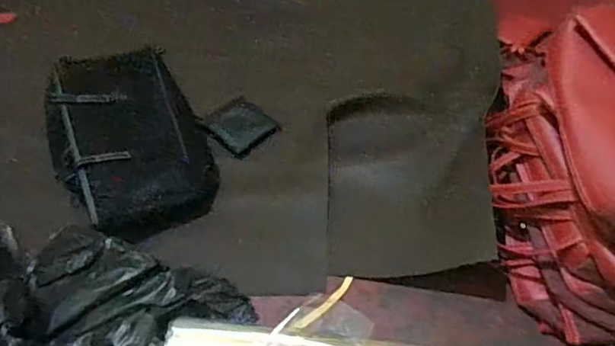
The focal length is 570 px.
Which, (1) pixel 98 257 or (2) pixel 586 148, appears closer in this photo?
(2) pixel 586 148

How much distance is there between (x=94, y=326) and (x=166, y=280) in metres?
0.115

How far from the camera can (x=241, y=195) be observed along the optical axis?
3.190ft

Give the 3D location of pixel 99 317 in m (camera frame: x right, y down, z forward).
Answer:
(-0.287, 0.199, 0.790)

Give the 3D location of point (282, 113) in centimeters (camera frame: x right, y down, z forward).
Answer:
(-4.6, -11.2, 107.5)

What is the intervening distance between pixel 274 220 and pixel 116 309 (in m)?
0.283

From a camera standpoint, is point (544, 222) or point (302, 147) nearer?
point (544, 222)

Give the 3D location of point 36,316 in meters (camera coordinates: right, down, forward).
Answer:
(-0.357, 0.189, 0.755)

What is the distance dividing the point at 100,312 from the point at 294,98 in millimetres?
511

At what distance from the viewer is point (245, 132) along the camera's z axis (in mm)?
1055

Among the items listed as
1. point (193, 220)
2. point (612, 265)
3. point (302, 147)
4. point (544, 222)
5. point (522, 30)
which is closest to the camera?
point (612, 265)

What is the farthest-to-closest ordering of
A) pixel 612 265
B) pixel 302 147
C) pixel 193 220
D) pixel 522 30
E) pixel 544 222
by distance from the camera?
pixel 522 30
pixel 302 147
pixel 193 220
pixel 544 222
pixel 612 265

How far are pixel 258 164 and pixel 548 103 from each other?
48.6cm

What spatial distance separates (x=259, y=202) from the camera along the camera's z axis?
0.968 m

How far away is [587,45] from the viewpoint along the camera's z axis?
77.1 cm

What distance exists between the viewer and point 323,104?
1064 mm

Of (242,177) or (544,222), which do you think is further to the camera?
(242,177)

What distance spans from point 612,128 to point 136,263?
0.676 m

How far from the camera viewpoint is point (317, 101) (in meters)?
1.069

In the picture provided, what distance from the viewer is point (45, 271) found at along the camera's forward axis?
80.3 centimetres

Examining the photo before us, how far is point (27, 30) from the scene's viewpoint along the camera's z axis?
2.994 feet

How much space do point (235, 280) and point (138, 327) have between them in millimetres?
159

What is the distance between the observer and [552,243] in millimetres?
775
